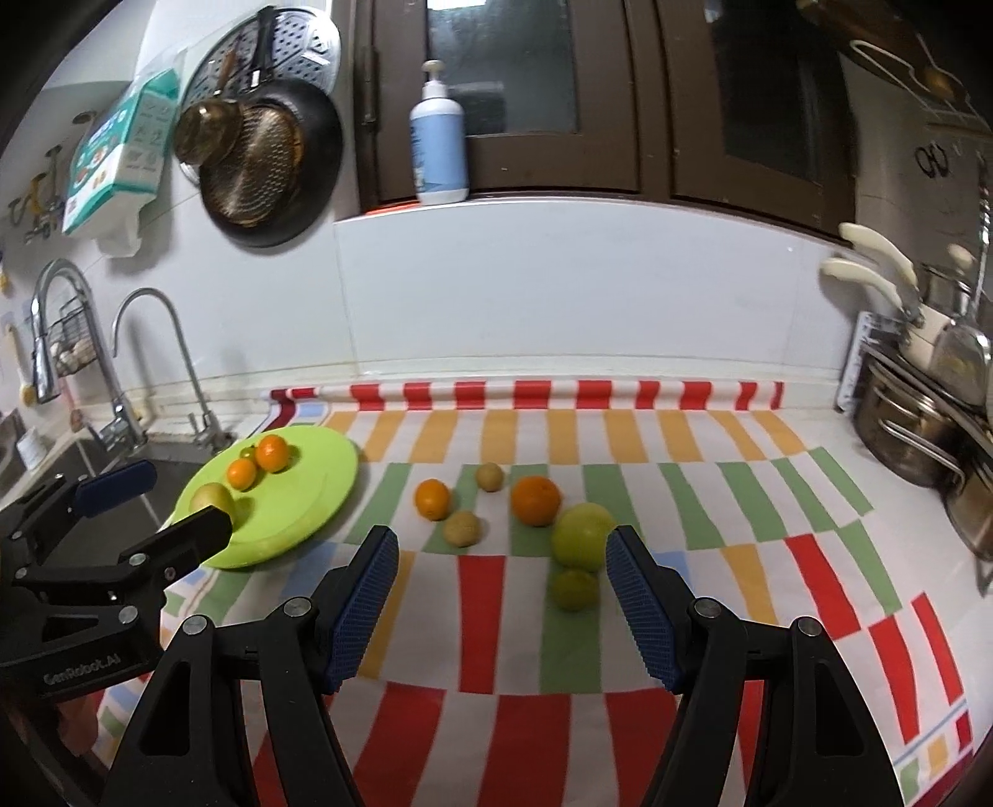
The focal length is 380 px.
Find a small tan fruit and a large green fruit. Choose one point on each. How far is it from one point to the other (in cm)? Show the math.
Small tan fruit: pixel (463, 531), depth ≈ 28.1 cm
Large green fruit: pixel (581, 533), depth ≈ 25.0 cm
Offset in the image plane ≈ 8.3 cm
Depth offset = 28.1 − 25.0 = 3.1 cm
Distance = √(offset in the image plane² + depth offset²) = √(8.3² + 3.1²) = 8.9 cm
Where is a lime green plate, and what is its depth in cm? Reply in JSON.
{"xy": [284, 508], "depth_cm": 32.1}
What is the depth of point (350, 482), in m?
0.332
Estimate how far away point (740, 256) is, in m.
0.367
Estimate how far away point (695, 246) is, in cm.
36.9
